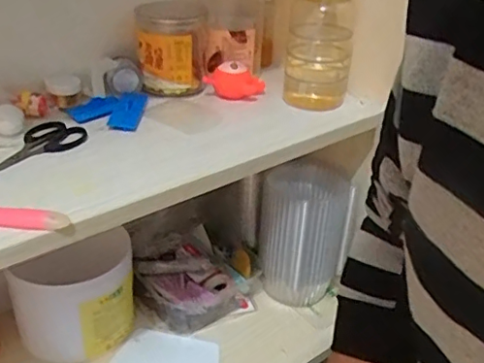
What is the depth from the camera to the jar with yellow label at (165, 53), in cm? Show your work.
Opposite edges: (170, 0), (170, 96)
Real span across the line of sight ≈ 11.1 cm
Apparent span = 96 − 0 = 96 px
Focal length ≈ 550 px
Depth = focal length × real span ÷ apparent span = 550 × 11.1 ÷ 96 = 63.6 cm
